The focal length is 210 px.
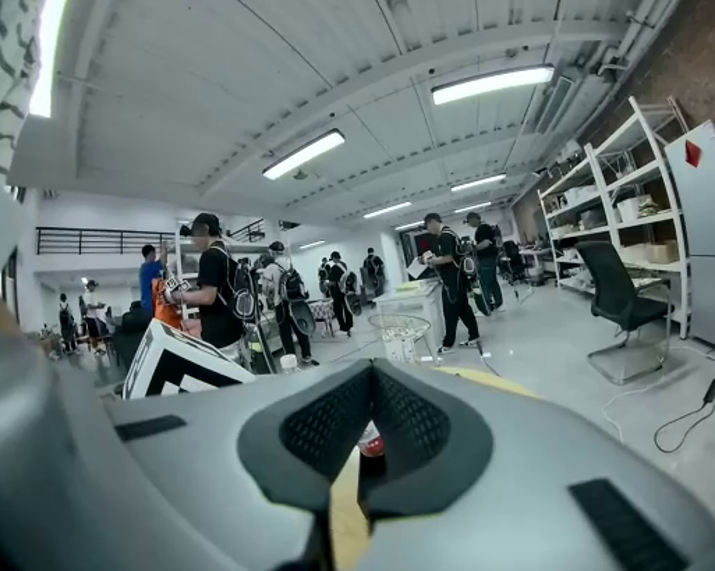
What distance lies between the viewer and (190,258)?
117.68 inches

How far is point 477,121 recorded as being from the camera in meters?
2.190

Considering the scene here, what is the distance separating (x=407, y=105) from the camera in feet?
6.174

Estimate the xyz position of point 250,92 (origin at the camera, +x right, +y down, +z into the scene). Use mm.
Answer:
(-1065, -1764, 1406)

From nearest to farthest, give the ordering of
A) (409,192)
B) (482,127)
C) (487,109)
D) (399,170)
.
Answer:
(487,109) < (482,127) < (399,170) < (409,192)

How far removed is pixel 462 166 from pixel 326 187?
2809 mm

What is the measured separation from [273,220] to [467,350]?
416.2 centimetres

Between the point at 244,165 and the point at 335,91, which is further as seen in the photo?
the point at 244,165

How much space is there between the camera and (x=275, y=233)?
4235mm

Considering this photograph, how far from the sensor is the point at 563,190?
95.52 inches

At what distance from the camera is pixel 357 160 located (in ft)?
10.099

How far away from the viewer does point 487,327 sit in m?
2.631

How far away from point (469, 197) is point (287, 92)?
4202mm

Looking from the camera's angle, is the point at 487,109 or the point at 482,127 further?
the point at 482,127

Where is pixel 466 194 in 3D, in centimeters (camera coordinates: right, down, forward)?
(245.9, -204.4, 411.7)

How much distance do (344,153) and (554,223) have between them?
425.7cm

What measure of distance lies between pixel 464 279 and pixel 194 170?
3.870 metres

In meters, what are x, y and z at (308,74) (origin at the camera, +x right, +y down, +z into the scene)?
(-0.490, -1.865, 1.340)

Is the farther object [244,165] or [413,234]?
[413,234]

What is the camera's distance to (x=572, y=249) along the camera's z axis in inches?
97.75

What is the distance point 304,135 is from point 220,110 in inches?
40.31

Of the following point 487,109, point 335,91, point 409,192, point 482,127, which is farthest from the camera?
point 409,192

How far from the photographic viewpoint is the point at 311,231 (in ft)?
15.667
